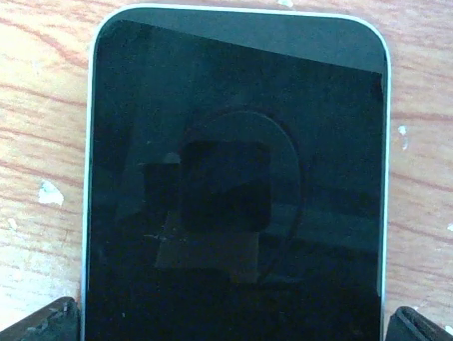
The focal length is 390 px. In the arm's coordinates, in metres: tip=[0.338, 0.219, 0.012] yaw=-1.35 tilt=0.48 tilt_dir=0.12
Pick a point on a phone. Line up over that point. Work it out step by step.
Phone: pixel (234, 229)
Spot straight below the gripper: (237, 318)
Error right in the picture ≈ 0.000 m
Error up in the picture ≈ 0.022 m
Picture right, in the arm's axes = (cos(yaw), sin(yaw)) = (cos(-1.35), sin(-1.35)) = (0.219, -0.976)
Picture up, in the arm's axes = (-sin(yaw), cos(yaw)) = (0.976, 0.219)
Move = error right × picture right + error up × picture up = 0.000 × (0.219, -0.976) + 0.022 × (0.976, 0.219) = (0.021, 0.005) m
New position = tip + move = (0.338, 0.219) + (0.021, 0.005) = (0.359, 0.224) m
Length of the move = √(0.021² + 0.005²) = 0.022 m
Already lined up (within 0.02 m)? 0.022 ≥ 0.02, so no
